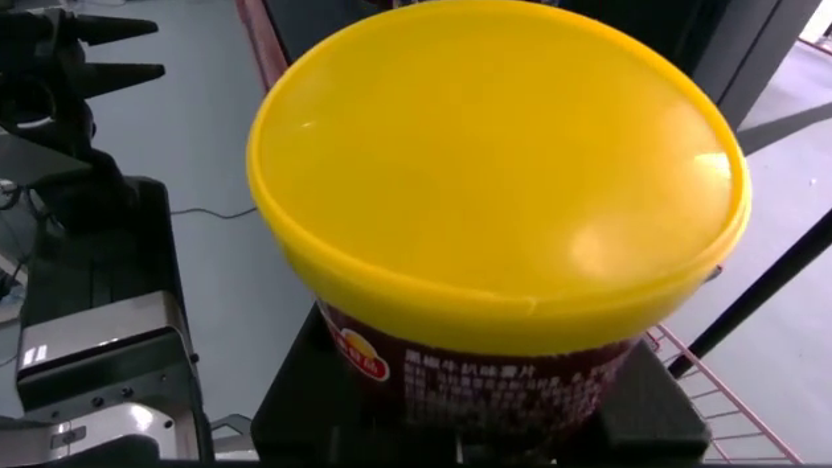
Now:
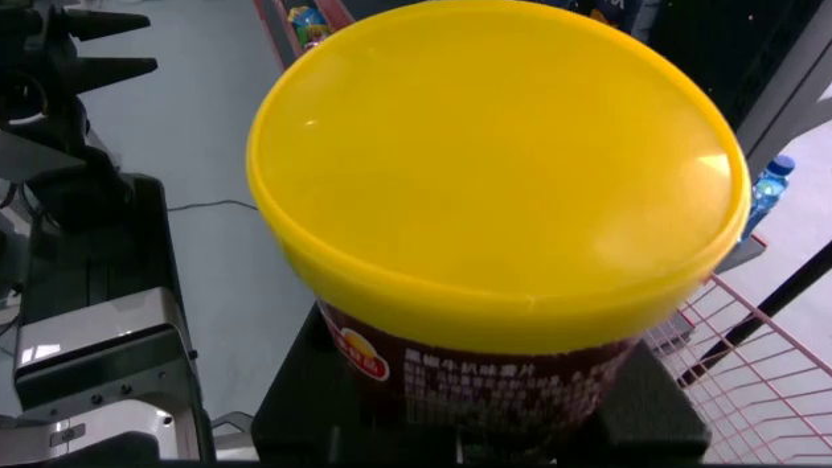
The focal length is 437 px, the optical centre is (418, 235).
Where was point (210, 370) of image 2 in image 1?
hidden
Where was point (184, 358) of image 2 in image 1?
on the gripper
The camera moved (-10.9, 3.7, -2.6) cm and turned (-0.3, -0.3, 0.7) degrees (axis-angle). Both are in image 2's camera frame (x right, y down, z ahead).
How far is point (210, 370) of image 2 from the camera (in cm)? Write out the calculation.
Match in image 1: hidden, so can't triangulate
Estimated depth: about 131.8 cm
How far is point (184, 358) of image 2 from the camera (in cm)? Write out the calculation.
Match in image 1: it moves with the camera, so can't triangulate
Estimated depth: about 44.1 cm
